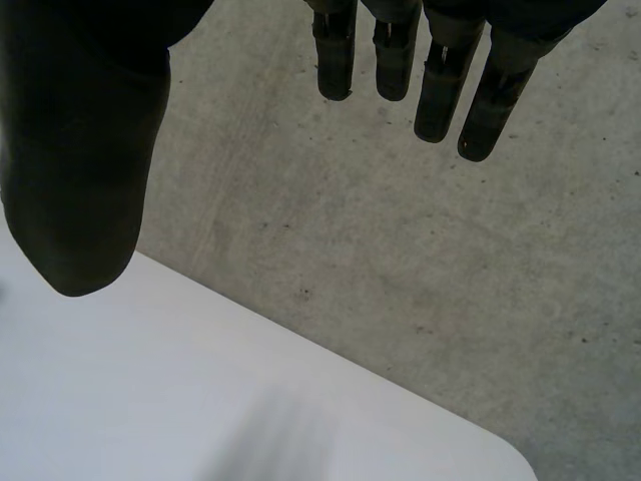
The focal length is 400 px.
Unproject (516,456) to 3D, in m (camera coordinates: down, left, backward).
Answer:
(0.352, -0.320, -0.626)

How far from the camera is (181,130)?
2.274ft

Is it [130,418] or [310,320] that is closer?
[130,418]

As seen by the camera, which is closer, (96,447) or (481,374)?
(96,447)

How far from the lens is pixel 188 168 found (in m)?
0.701

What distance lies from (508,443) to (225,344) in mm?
495

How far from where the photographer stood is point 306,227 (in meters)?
0.675

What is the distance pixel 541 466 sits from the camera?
656mm

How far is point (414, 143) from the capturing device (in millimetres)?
621

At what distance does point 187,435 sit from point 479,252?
485mm

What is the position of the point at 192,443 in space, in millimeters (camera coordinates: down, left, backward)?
(221, 133, -419)

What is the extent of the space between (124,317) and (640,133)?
0.775 m

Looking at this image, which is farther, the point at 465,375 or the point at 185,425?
the point at 465,375

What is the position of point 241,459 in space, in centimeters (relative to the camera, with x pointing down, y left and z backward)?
(23.9, 8.1, -42.2)

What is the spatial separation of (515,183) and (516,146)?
0.056 meters

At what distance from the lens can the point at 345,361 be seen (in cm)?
68.2

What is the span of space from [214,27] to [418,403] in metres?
0.715

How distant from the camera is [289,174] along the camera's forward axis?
0.667m

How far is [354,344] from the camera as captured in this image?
2.259 feet

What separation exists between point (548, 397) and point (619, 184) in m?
0.350

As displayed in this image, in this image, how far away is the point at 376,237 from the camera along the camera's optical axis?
2.148 ft
